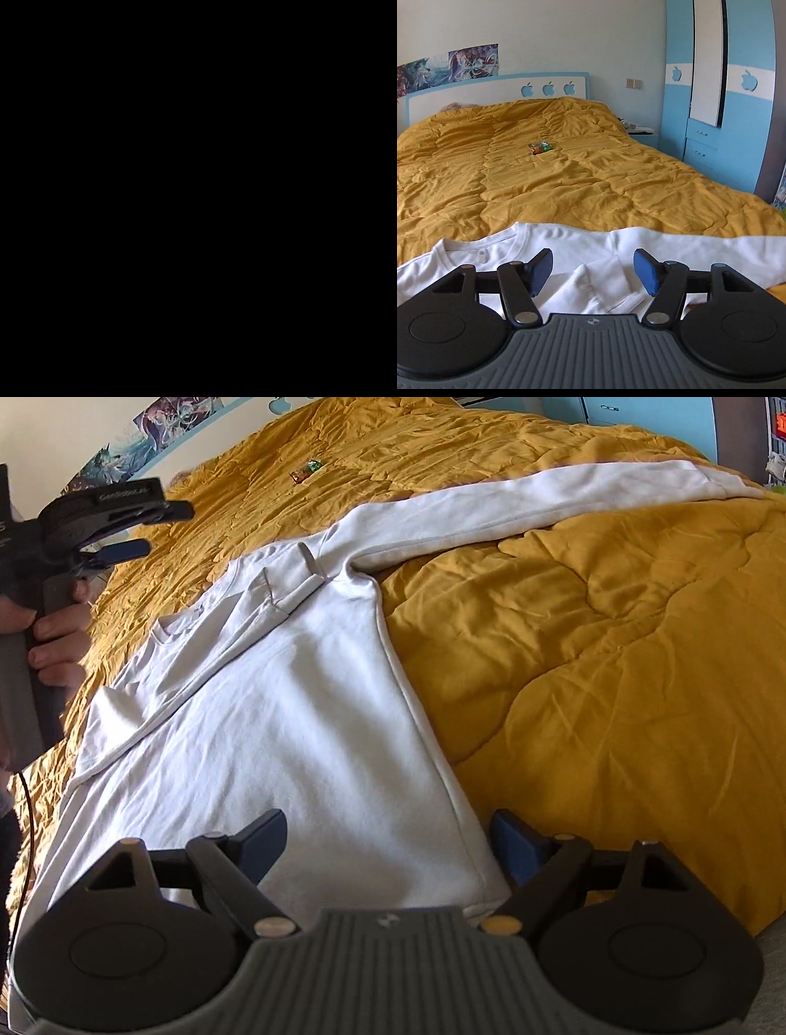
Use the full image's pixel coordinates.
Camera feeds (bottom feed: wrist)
What's the camera's distance to the small colourful packet seen at (306, 470)? Reply in plain English.
Answer:
The distance between the lens and the small colourful packet seen at (306, 470) is 37 inches.
What's the camera's distance to the mustard quilt seen at (626, 661)? Reply in plain English.
Answer:
The distance between the lens and the mustard quilt seen at (626, 661) is 6 inches.
What's the camera's distance to the white long-sleeved shirt seen at (292, 713)? Reply in plain English.
Answer:
The distance between the lens and the white long-sleeved shirt seen at (292, 713) is 9 inches.
What's the camera's distance to the spot at pixel (150, 563)? Reply in plain English.
Answer:
The distance between the lens and the spot at pixel (150, 563) is 46 inches.
